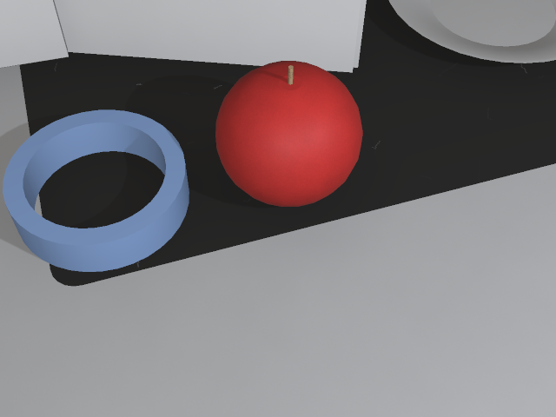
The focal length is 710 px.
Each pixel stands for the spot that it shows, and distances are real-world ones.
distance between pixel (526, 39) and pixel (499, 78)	44 mm
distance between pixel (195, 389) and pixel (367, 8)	313 mm
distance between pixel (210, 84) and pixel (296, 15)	72 mm
